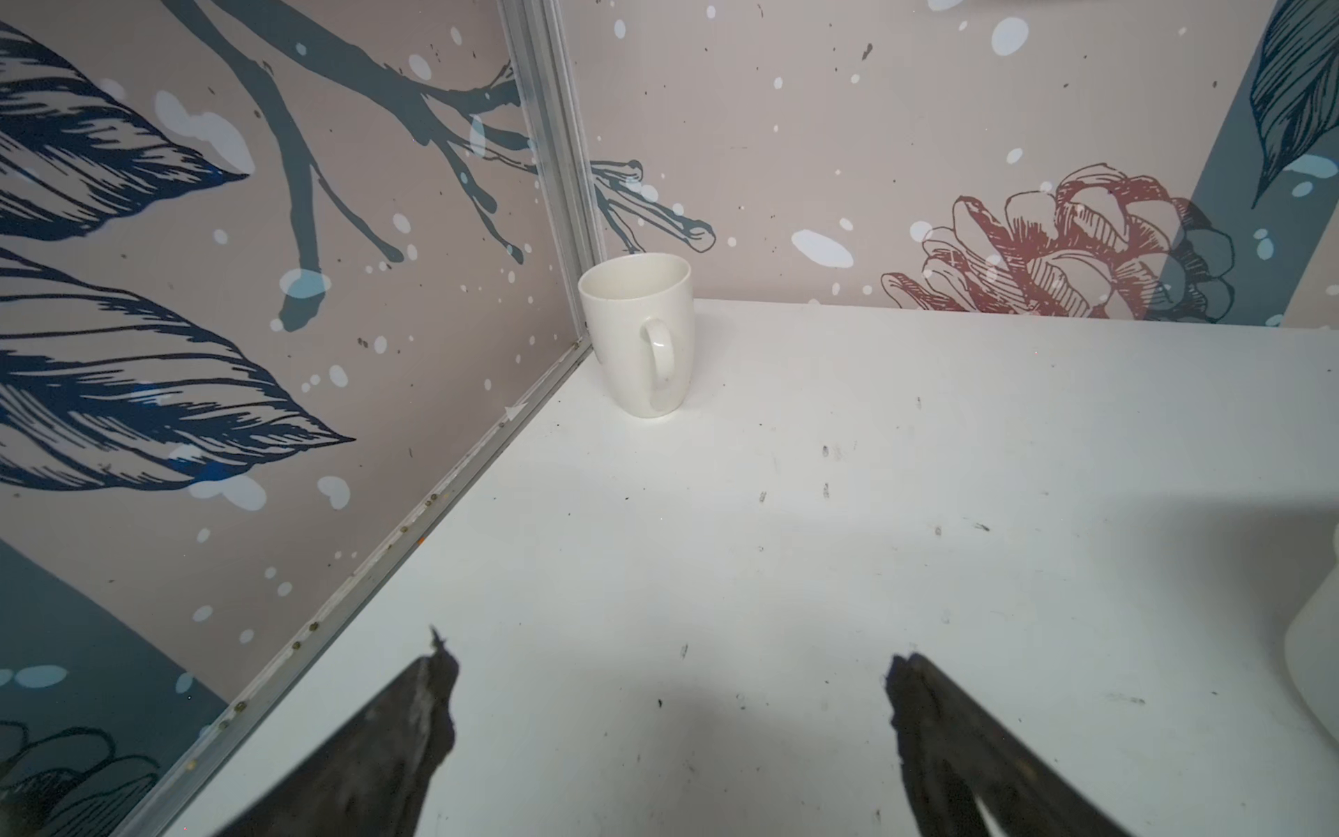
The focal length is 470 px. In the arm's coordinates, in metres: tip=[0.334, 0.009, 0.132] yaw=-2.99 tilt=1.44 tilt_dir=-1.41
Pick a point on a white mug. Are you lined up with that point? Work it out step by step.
White mug: pixel (637, 347)
Going straight down, the gripper lands: below the image
Gap right in the image ~ -0.025 m
Gap up in the image ~ 0.238 m
Image right, in the arm's axes = (cos(yaw), sin(yaw)) = (cos(-2.99), sin(-2.99)) = (-0.989, -0.151)
Image up, in the arm's axes = (-sin(yaw), cos(yaw)) = (0.151, -0.989)
Move = gap right * image right + gap up * image up = -0.025 * (-0.989, -0.151) + 0.238 * (0.151, -0.989) = (0.061, -0.232) m
Target = tip + move = (0.334, 0.009) + (0.061, -0.232) = (0.395, -0.223) m
Distance to move = sqrt(0.061**2 + (-0.232)**2) = 0.240 m
Lined up (within 0.02 m)? 0.240 >= 0.02, so no
